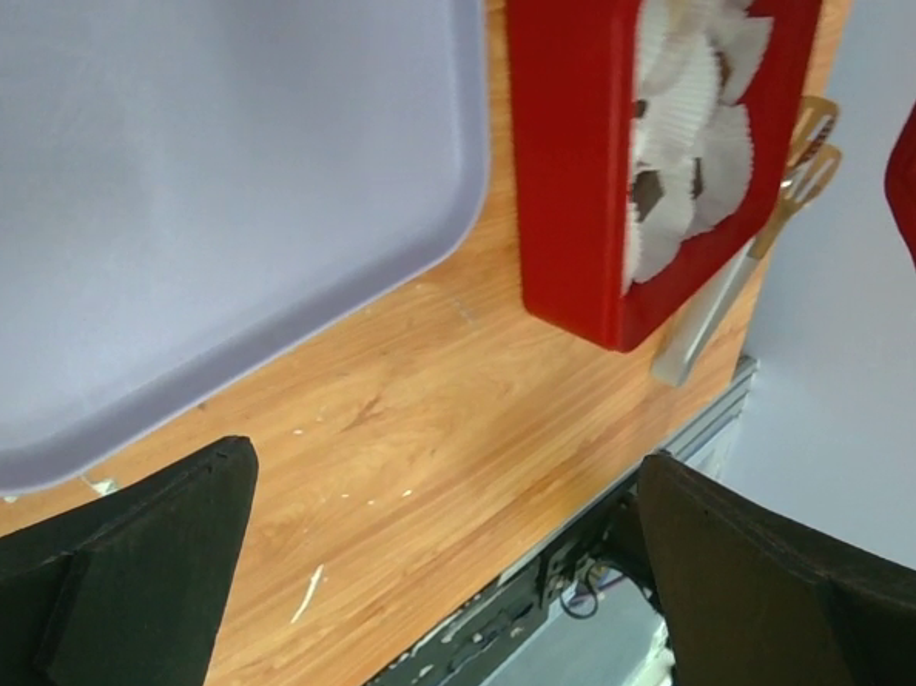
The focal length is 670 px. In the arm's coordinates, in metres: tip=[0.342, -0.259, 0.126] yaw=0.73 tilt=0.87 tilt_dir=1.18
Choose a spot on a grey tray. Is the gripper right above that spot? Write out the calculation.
Grey tray: pixel (110, 185)
Spot straight below the gripper: (192, 305)
Error right in the picture ~ -0.018 m
Error up in the picture ~ 0.043 m
Picture right, in the arm's axes = (cos(yaw), sin(yaw)) = (cos(0.73), sin(0.73)) = (0.745, 0.667)
Picture up, in the arm's axes = (-sin(yaw), cos(yaw)) = (-0.667, 0.745)
Move = error right * picture right + error up * picture up = -0.018 * (0.745, 0.667) + 0.043 * (-0.667, 0.745) = (-0.042, 0.020) m
Target = tip + move = (0.342, -0.259) + (-0.042, 0.020) = (0.300, -0.239) m
Distance to move = sqrt((-0.042)**2 + 0.020**2) = 0.047 m
Lined up (within 0.02 m)? 0.047 >= 0.02, so no
